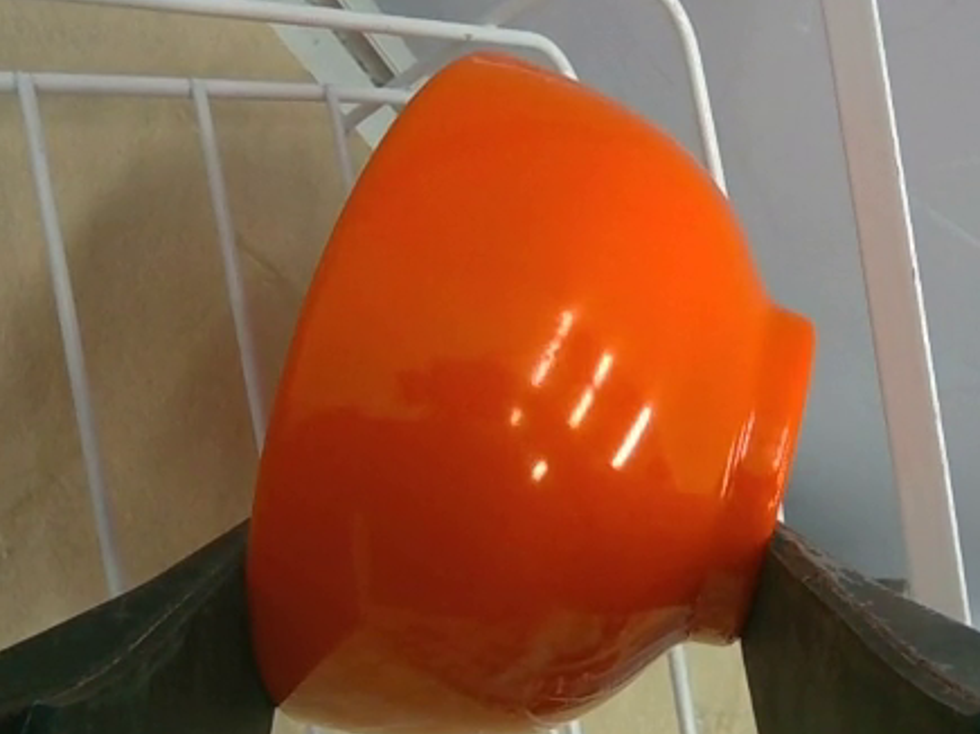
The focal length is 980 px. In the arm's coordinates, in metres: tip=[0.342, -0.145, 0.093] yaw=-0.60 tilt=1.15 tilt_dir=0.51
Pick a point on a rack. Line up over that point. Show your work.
Rack: at (872, 142)
Where the gripper would land: (237, 524)
Gap right in the picture ≈ 0.060 m
Gap up in the picture ≈ 0.069 m
Picture right, in the arm's axes = (cos(yaw), sin(yaw)) = (cos(-0.60), sin(-0.60)) = (0.825, -0.565)
Picture up, in the arm's axes = (-sin(yaw), cos(yaw)) = (0.565, 0.825)
Move = gap right × picture right + gap up × picture up = 0.060 × (0.825, -0.565) + 0.069 × (0.565, 0.825) = (0.088, 0.023) m
New position = tip + move = (0.342, -0.145) + (0.088, 0.023) = (0.430, -0.122) m
Distance to move = √(0.088² + 0.023²) = 0.091 m
Already lined up (within 0.02 m)? 0.091 ≥ 0.02, so no
